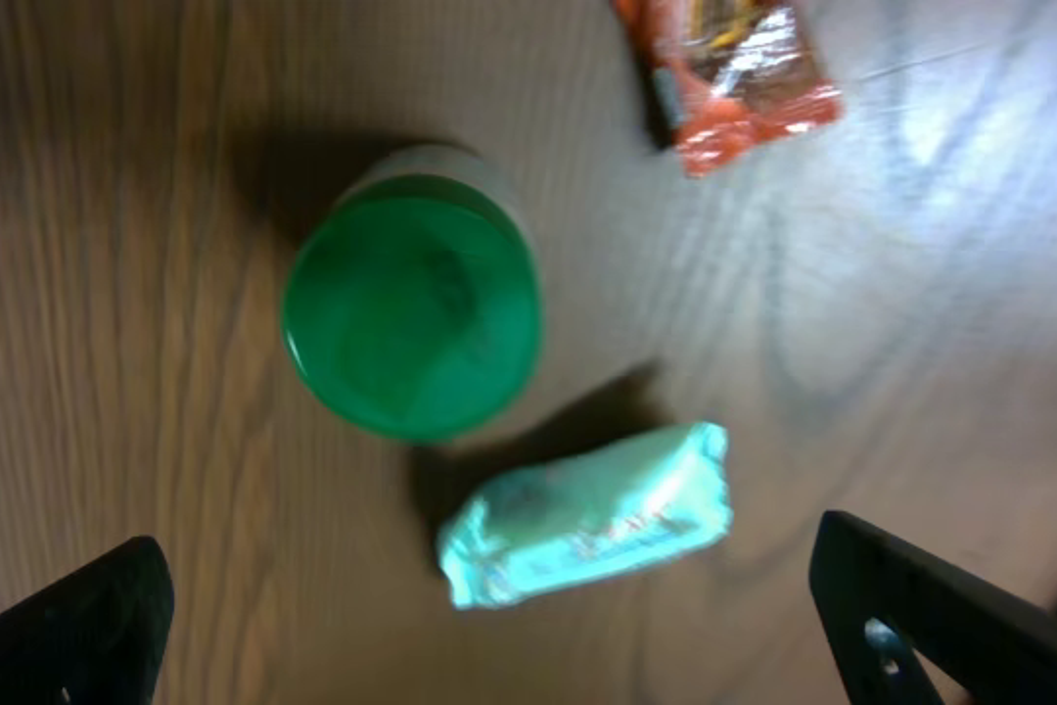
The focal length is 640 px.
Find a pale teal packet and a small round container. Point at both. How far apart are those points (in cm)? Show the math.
Pale teal packet: pixel (586, 517), depth ≈ 23.3 cm
Small round container: pixel (412, 296), depth ≈ 15.2 cm
Gap in the image plane ≈ 9.3 cm
Depth gap = 23.3 - 15.2 = 8.1 cm
Straight-line distance = √(gap in the image plane² + depth gap²) = √(9.3² + 8.1²) = 12.3 cm
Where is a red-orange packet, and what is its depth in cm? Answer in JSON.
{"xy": [746, 91], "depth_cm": 19.4}
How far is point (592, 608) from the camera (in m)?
0.310
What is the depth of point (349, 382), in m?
0.162
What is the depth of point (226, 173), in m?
0.226
